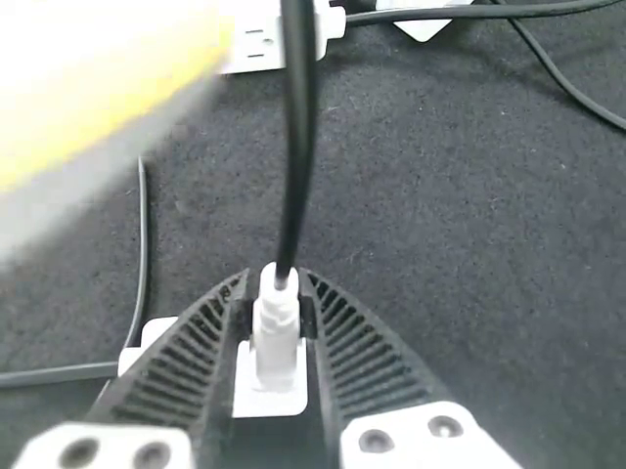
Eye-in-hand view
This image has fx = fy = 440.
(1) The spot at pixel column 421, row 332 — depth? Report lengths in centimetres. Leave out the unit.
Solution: 15.4
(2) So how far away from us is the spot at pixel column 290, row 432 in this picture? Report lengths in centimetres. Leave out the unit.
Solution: 14.3
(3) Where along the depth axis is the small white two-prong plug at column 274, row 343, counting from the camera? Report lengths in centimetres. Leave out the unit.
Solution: 11.6
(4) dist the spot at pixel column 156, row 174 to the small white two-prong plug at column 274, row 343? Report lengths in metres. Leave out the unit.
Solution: 0.086
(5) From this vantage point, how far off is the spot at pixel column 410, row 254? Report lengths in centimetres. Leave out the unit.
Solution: 16.2
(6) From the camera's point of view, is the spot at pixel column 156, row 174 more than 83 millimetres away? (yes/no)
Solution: Yes
